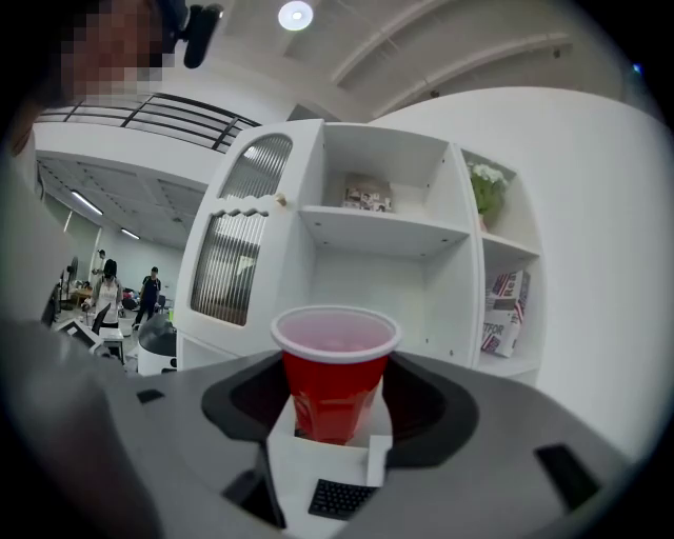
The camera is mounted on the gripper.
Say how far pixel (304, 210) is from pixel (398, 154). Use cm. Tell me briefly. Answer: Straight line: 40.0 centimeters.
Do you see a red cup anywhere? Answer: Yes.
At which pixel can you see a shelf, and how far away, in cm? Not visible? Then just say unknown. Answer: (385, 233), 37.6 centimeters
